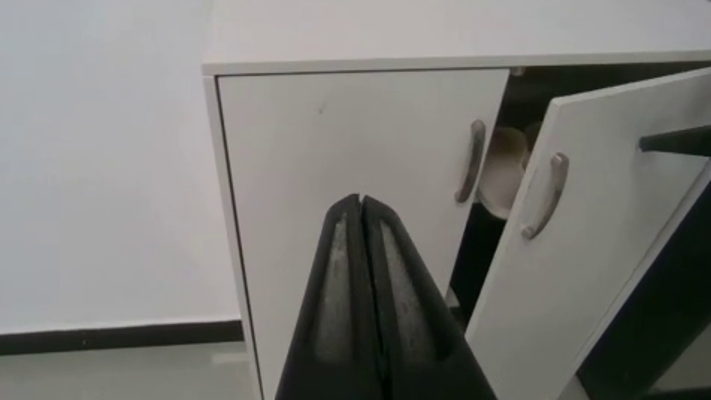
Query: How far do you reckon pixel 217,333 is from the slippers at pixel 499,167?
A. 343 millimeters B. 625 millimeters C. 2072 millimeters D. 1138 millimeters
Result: B
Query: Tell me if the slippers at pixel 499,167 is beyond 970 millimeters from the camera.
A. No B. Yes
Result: A
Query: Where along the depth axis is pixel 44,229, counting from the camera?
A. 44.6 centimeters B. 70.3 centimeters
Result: B
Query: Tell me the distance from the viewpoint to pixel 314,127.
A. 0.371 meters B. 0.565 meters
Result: A
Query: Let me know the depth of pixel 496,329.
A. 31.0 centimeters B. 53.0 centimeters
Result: B
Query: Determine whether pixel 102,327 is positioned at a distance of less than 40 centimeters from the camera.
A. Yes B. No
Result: B
